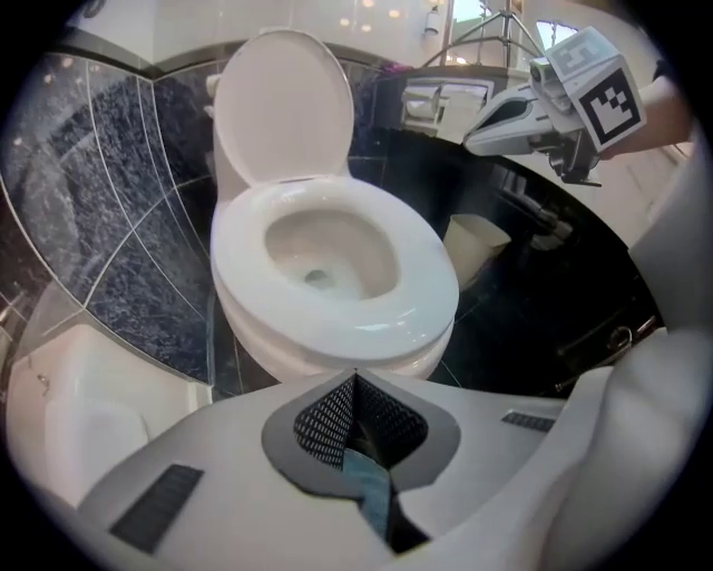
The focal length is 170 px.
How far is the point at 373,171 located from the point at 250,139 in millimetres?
612

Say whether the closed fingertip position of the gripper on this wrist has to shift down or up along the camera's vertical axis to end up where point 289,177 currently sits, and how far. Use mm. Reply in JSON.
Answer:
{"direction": "up", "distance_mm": 328}

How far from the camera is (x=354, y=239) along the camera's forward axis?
41.8cm

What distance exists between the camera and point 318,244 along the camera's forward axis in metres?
0.469

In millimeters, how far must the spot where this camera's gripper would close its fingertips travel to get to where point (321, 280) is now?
398

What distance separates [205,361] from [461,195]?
47.71 inches

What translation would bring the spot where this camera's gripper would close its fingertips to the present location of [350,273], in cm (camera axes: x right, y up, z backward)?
(-1.5, 7.9, -35.2)

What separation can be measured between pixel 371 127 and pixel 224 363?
1.112 meters

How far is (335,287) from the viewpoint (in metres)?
0.465

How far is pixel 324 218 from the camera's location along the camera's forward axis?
1.350ft

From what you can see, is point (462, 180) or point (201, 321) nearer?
point (201, 321)

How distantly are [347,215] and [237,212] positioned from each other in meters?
0.237

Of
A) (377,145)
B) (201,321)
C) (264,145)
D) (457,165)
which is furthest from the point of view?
(377,145)

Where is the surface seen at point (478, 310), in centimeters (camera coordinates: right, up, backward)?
(57.8, -12.6, -66.6)

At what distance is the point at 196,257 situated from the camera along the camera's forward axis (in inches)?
21.77

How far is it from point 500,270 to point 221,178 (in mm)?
1069

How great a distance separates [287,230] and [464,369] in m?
0.743

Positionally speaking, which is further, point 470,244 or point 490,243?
point 490,243

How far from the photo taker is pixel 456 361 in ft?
1.767

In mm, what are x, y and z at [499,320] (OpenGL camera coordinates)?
(655, -167, -604)

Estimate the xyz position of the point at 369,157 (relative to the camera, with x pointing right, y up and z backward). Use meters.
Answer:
(0.078, 0.592, -0.686)

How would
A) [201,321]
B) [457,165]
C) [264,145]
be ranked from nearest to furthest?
[264,145] < [201,321] < [457,165]

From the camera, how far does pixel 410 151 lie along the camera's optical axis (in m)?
0.677

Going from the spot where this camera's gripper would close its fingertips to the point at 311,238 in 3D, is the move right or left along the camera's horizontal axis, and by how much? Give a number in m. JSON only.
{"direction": "left", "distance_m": 0.122}

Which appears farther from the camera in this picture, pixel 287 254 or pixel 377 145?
pixel 377 145

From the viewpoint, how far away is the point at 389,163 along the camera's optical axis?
74.2 cm

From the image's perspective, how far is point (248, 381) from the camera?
46.1 cm
